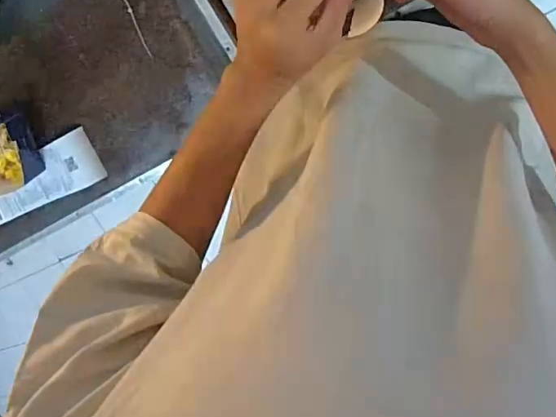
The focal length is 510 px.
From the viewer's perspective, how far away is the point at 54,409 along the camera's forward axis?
0.847 ft

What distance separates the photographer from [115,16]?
1.877 ft

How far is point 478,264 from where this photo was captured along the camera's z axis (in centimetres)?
24.7

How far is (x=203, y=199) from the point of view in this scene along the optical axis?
0.417 metres

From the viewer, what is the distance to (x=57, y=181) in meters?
0.695
